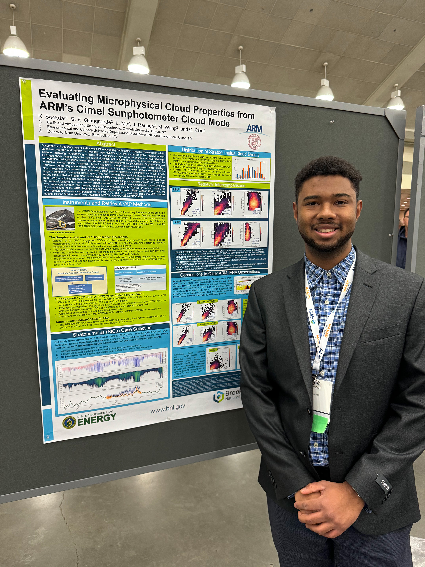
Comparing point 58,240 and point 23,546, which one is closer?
point 58,240

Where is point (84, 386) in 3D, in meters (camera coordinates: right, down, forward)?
(-0.51, 0.41, 1.35)

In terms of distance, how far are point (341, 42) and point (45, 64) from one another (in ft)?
23.2

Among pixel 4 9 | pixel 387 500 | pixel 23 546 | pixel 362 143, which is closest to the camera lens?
pixel 387 500

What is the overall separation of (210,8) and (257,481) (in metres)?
6.53

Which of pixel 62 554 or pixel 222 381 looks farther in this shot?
pixel 62 554

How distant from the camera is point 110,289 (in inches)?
52.4

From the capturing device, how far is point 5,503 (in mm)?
2209

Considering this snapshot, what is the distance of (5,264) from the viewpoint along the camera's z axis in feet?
3.99

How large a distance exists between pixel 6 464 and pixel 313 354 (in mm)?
1222

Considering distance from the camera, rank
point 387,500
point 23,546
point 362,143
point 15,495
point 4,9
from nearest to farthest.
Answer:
point 387,500 < point 15,495 < point 362,143 < point 23,546 < point 4,9

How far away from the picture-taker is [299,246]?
1.61 meters

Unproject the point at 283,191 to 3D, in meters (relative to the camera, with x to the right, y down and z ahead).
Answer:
(0.32, -0.42, 1.53)

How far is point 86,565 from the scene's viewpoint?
183cm

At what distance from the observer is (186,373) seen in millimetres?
1487

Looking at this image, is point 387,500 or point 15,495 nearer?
point 387,500

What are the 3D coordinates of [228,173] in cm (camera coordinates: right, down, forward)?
(7, -47, 145)

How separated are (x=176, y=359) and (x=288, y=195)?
887 mm

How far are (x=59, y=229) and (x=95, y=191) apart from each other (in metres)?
0.19

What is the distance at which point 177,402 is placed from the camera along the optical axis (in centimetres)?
148

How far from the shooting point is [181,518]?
2150 mm

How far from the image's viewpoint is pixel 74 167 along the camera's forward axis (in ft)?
4.09

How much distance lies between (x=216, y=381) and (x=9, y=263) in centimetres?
96
